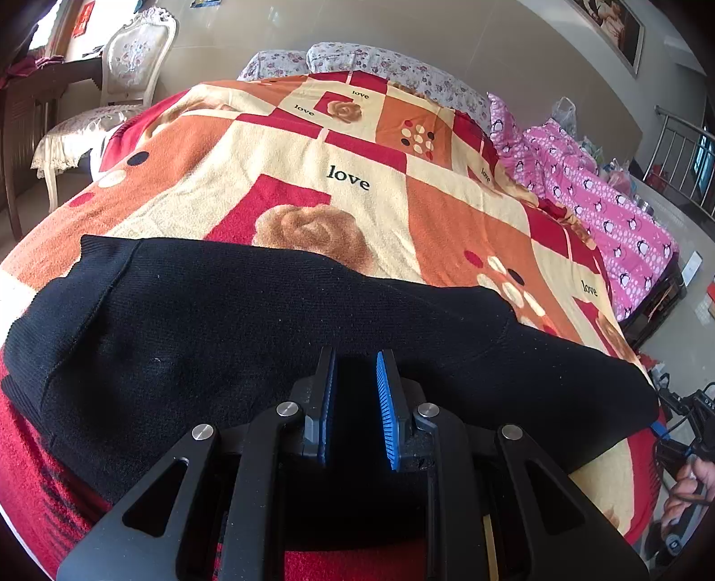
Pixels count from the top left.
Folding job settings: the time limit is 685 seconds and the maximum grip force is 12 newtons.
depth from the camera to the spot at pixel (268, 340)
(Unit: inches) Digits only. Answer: 4.6
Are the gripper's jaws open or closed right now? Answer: Open
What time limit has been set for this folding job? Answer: The time limit is 685 seconds.
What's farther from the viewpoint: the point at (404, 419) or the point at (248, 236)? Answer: point at (248, 236)
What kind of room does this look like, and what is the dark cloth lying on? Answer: It looks like a bedroom, and the dark cloth is lying on a bed with a colorful patterned cover.
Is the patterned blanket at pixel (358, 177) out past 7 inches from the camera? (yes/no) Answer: Yes.
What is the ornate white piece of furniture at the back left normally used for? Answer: Sitting on
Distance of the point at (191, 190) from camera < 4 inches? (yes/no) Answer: No.
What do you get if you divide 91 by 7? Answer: 13
